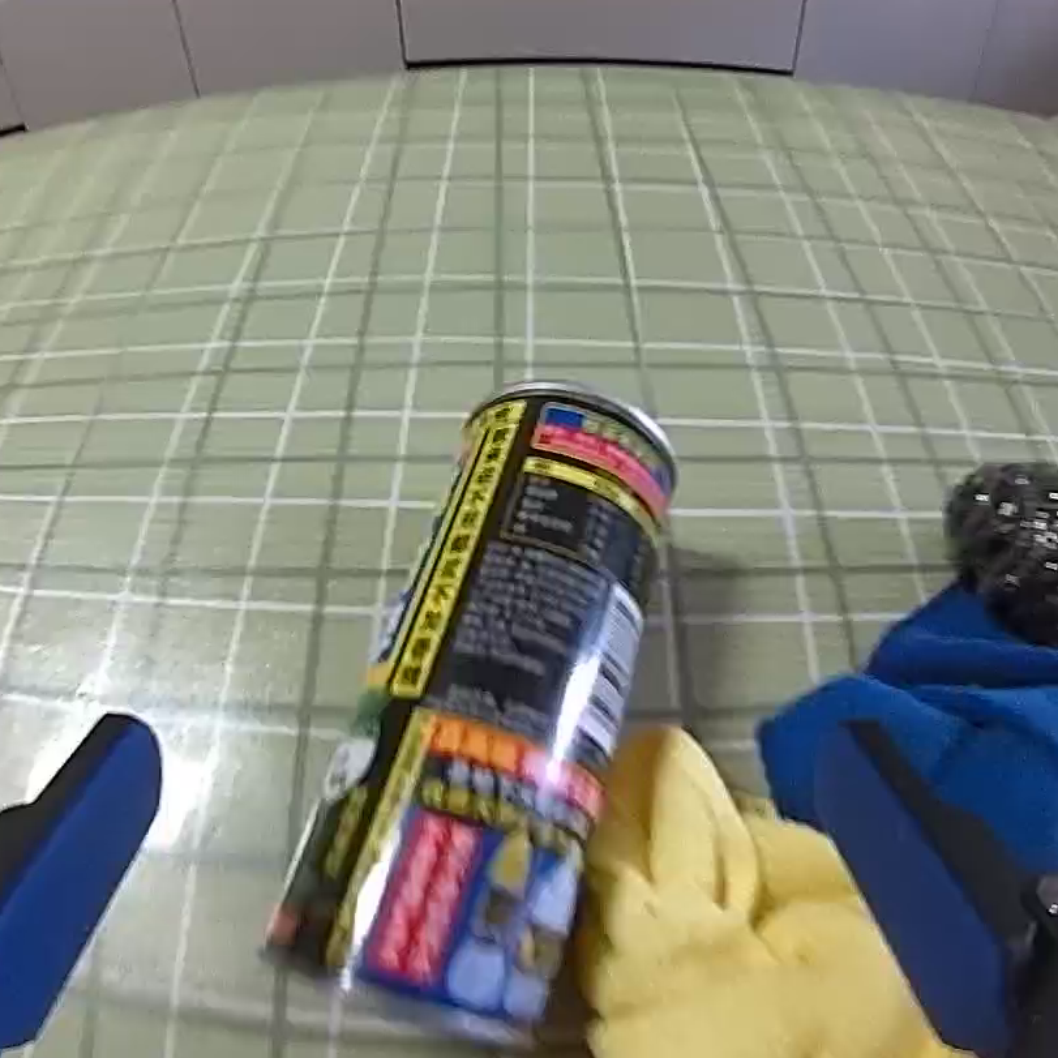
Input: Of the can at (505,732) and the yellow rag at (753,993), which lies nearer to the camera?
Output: the yellow rag
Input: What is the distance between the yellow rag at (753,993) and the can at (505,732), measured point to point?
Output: ~6.3 centimetres
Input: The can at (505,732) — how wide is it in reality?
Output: ~4.9 centimetres
